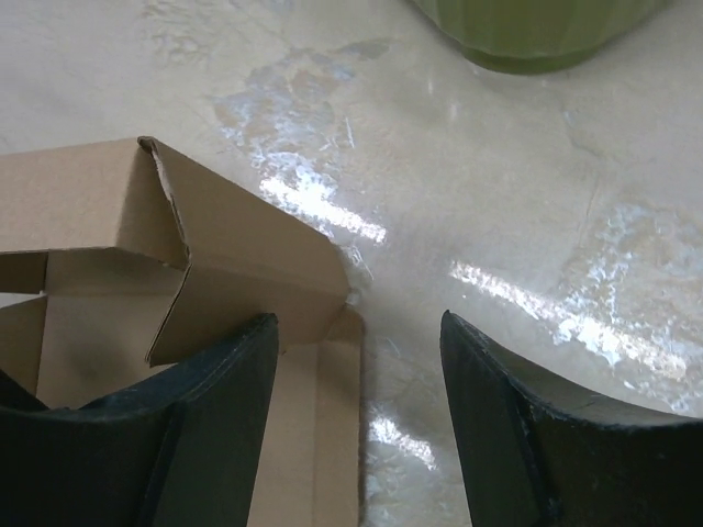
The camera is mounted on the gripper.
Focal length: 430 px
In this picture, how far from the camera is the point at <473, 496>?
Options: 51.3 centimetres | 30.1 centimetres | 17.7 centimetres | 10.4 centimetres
10.4 centimetres

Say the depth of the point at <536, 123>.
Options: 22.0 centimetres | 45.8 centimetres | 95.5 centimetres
22.0 centimetres

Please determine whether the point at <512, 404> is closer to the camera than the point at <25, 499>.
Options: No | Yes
No

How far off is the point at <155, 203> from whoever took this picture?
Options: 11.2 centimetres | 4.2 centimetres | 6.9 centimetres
11.2 centimetres

